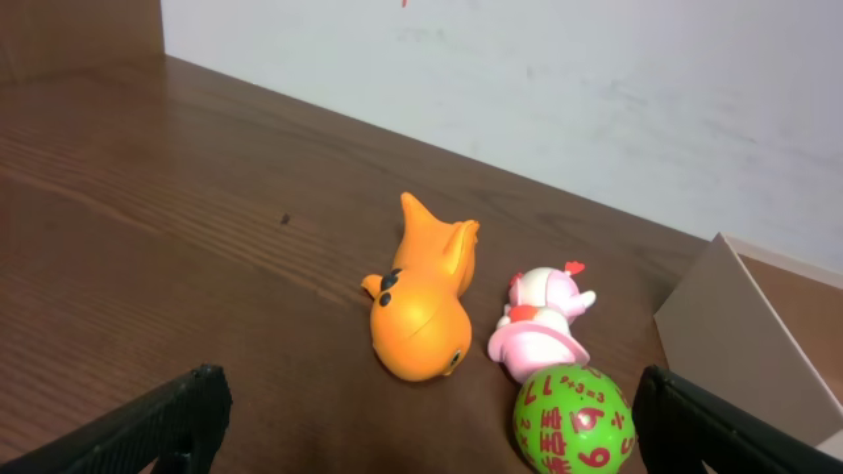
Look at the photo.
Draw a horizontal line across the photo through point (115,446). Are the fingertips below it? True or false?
false
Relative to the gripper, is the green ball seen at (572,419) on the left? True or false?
false
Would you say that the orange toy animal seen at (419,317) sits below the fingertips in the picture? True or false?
false
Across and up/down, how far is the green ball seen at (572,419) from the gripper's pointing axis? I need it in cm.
7.7 right and 11.0 down
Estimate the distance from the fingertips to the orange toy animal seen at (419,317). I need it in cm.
15.8
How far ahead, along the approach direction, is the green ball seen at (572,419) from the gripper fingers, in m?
0.087
